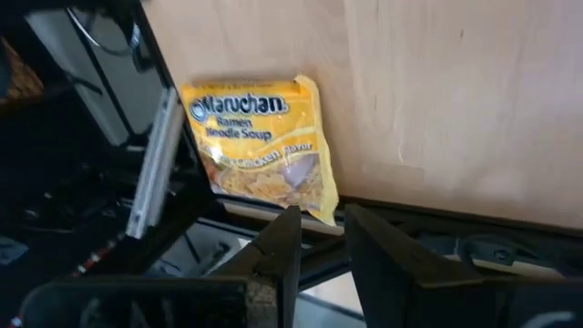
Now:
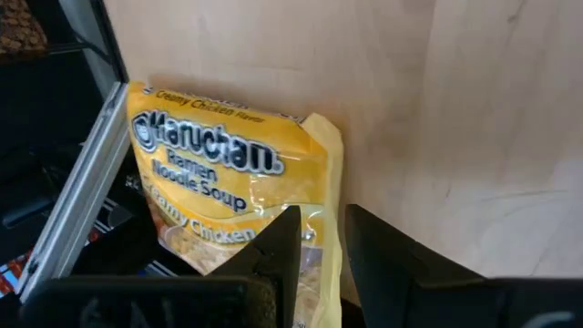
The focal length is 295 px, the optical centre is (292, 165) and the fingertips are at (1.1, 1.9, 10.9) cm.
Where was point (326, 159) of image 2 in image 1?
[310, 97]
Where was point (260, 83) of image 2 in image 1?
[266, 65]
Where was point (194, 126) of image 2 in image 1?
[233, 97]
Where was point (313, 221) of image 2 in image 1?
[310, 137]
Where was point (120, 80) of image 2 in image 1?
[166, 87]
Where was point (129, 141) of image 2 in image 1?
[186, 123]
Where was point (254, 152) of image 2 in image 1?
[271, 102]
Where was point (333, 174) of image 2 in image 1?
[316, 104]
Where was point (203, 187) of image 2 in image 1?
[243, 133]
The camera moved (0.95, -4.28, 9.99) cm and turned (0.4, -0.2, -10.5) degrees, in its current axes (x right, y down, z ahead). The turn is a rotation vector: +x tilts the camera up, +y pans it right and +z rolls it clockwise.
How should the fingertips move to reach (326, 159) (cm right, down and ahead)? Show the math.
In image 1: (310, 97)
Lens distortion: small
With the camera's turn undone = (310, 97) rotated by (-0.4, 0.2, 10.5) degrees = (323, 104)
Shift in y = 104 − 159 = -55 px
Pixels from centre = 104 − 165 = -61 px
Depth = (focal length × move down − pixels from centre × move ahead) ÷ shift = (295 × (-4.28) − (-61) × 9.99) ÷ (-55) = (-1262.6 − (-609.39)) ÷ (-55) = -653.21 ÷ (-55) = 11.9 cm
Right of the camera = (x − centre x) × depth ÷ focal length = (326 − 292) × 11.9 ÷ 295 = 1.4 cm
Down from the camera = (y − centre y) × depth ÷ focal length = (159 − 165) × 11.9 ÷ 295 = -0.2 cm
From the fingertips = (right, down, depth) − fingertips = (1.4, -0.2, 11.9) − (1.1, 1.9, 10.9) = (0.3, -2.1, 1.0) cm
If I closed now, would that point be between the fingertips? no
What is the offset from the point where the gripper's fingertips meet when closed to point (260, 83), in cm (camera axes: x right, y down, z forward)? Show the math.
In image 1: (266, 65)
Lens distortion: small
With the camera's turn undone = (266, 65) rotated by (-0.4, 0.2, 10.5) degrees = (286, 64)
Shift in x = 286 − 260 = 26 px
Pixels from centre = 286 − 292 = -6 px
Depth = (focal length × move right − pixels from centre × move ahead) ÷ shift = (295 × 0.95 − (-6) × 9.99) ÷ 26 = (280.25 − (-59.94)) ÷ 26 = 340.19 ÷ 26 = 13.1 cm
Right of the camera = (x − centre x) × depth ÷ focal length = (260 − 292) × 13.1 ÷ 295 = -1.4 cm
Down from the camera = (y − centre y) × depth ÷ focal length = (83 − 165) × 13.1 ÷ 295 = -3.6 cm
From the fingertips = (right, down, depth) − fingertips = (-1.4, -3.6, 13.1) − (1.1, 1.9, 10.9) = (-2.5, -5.5, 2.2) cm
If I closed now, would that point be between the fingertips? no
